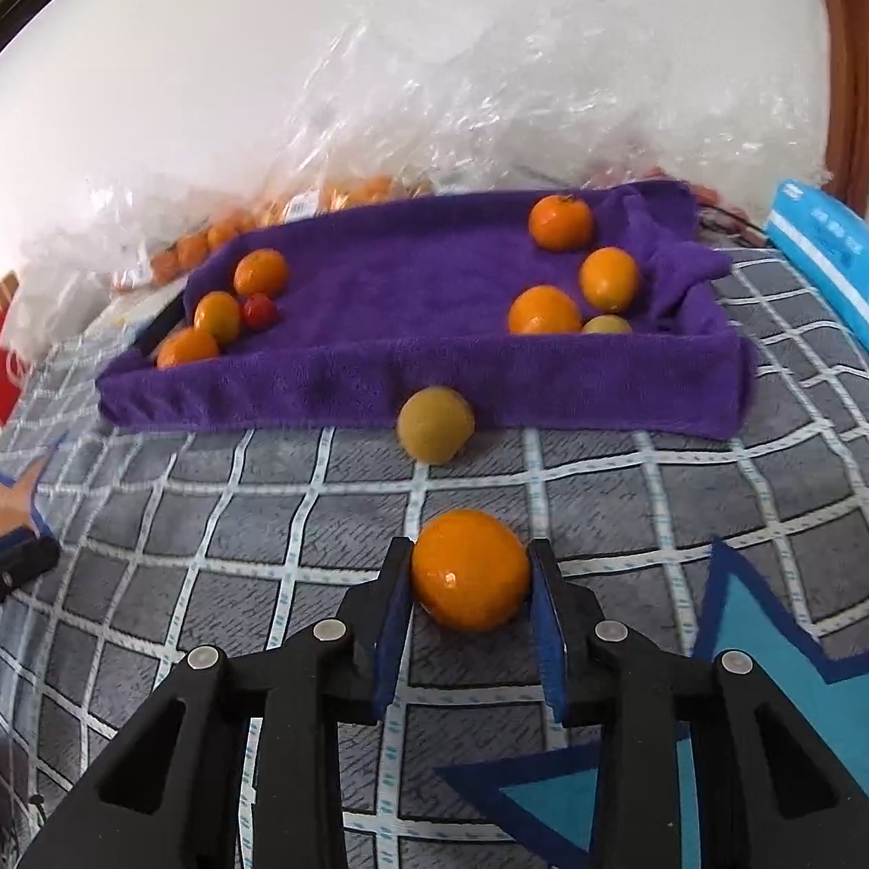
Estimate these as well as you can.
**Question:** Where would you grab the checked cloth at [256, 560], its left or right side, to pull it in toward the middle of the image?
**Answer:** Right.

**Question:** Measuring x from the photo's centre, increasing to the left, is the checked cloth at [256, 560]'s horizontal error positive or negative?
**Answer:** Positive.

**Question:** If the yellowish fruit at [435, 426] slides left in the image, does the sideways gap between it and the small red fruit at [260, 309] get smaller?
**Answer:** Yes.

